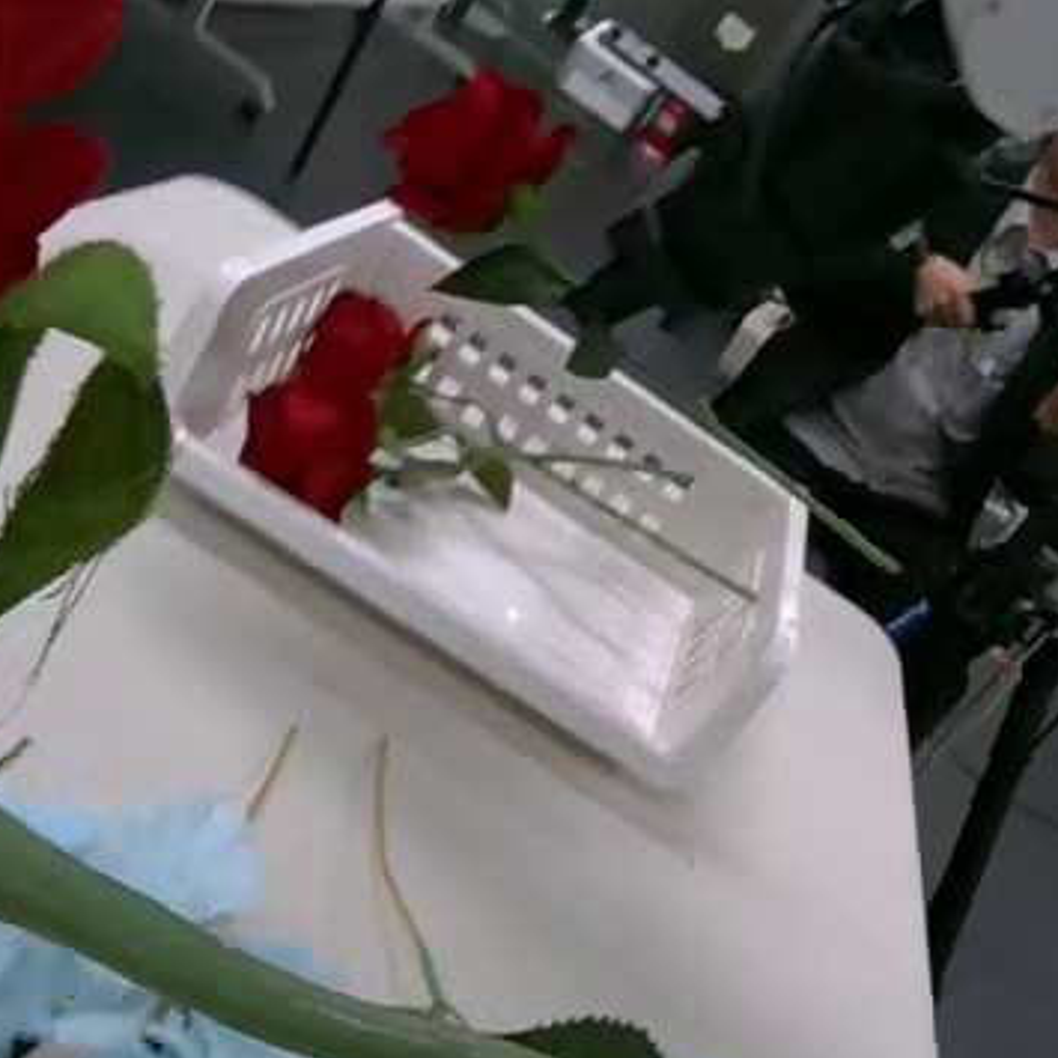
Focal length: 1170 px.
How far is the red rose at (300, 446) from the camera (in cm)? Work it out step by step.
Physical size ≈ 7.3 cm
Edges: (247, 433), (371, 464)
Apparent size = √((371 - 247)² + (464 - 433)²) = 128 px
Depth = focal length · physical size / apparent size = 1170 · 7.3 / 128 = 66.7 cm
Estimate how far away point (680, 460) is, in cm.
83.3
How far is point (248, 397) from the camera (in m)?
0.631
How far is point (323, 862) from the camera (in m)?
0.503
